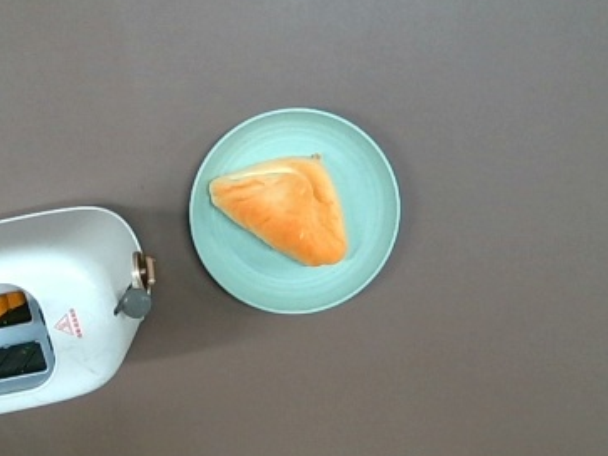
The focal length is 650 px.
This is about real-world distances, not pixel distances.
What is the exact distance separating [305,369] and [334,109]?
0.269 metres

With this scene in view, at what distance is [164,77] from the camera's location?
601 mm

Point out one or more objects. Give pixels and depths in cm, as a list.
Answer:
- toaster [62,272]: 47.1 cm
- plate [372,156]: 61.9 cm
- button [131,305]: 49.9 cm
- small round knob [146,270]: 59.7 cm
- small red triangle sticker [72,322]: 47.7 cm

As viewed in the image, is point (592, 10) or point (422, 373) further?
point (422, 373)

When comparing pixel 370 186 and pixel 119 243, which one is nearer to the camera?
pixel 119 243

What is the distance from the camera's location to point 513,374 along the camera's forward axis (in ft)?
2.299

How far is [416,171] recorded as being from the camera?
0.642m

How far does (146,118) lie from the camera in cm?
60.8

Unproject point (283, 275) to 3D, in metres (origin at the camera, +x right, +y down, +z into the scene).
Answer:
(-0.021, 0.048, 0.647)

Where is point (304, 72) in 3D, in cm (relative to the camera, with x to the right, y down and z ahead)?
(-0.1, -14.6, 61.2)

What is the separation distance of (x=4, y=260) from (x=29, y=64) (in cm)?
21.6

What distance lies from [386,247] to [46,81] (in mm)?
362

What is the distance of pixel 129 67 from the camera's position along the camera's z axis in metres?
0.596

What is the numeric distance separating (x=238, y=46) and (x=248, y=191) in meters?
0.137

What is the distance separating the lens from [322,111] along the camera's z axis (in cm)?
60.7

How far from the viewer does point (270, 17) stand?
598mm

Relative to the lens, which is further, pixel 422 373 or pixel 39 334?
pixel 422 373

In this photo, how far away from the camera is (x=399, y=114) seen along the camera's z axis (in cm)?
62.8
